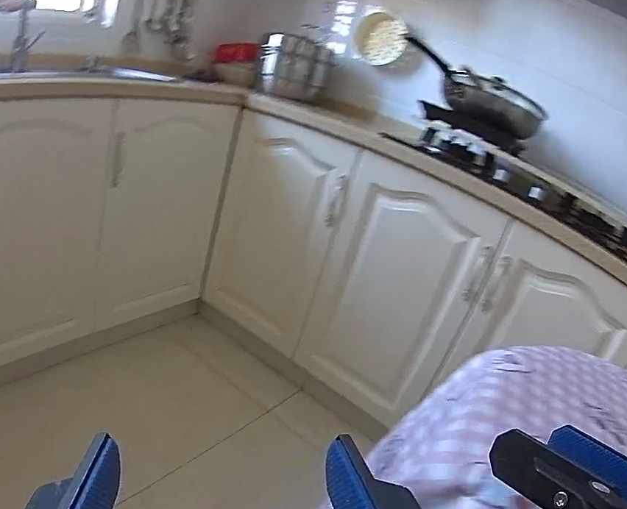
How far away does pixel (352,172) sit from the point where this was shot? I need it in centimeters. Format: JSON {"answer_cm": 115.1}
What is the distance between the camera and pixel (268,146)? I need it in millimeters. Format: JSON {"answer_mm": 1276}
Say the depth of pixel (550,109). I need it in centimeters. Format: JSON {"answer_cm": 133.6}
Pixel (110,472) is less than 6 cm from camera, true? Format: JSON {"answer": false}
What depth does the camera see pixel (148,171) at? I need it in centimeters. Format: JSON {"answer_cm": 110.7}
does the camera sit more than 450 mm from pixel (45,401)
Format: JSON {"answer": true}
